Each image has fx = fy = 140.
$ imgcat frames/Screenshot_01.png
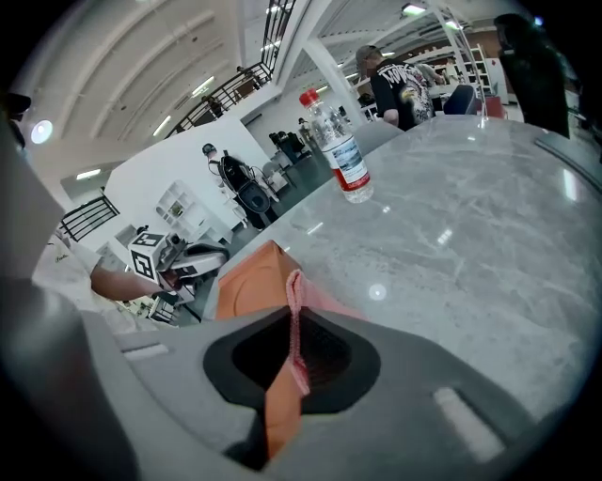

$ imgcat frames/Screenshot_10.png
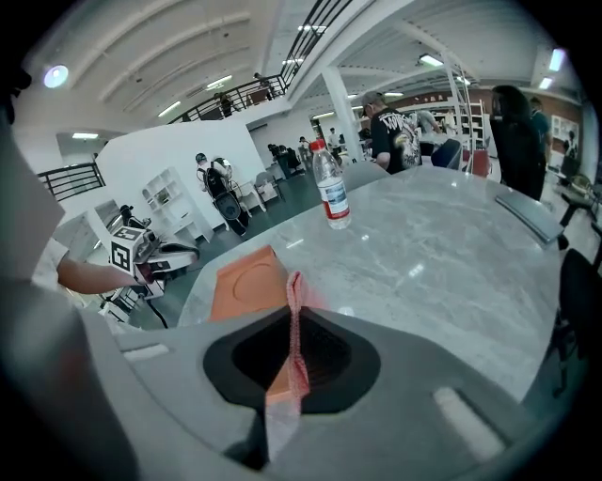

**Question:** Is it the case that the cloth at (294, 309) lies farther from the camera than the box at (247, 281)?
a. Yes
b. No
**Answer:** b.

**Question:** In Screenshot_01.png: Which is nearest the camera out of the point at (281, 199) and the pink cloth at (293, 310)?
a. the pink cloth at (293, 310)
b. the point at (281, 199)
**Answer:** a.

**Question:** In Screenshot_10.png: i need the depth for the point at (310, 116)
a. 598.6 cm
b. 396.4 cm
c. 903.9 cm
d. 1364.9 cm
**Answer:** b.

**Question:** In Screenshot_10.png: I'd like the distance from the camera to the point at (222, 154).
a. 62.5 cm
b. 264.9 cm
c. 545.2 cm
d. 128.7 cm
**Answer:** b.

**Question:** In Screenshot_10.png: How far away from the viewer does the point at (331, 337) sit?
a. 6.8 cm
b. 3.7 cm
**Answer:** a.

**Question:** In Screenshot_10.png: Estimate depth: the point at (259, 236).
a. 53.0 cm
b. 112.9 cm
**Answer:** a.

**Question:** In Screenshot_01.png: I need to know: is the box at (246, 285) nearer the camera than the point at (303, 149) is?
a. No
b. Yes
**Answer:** b.

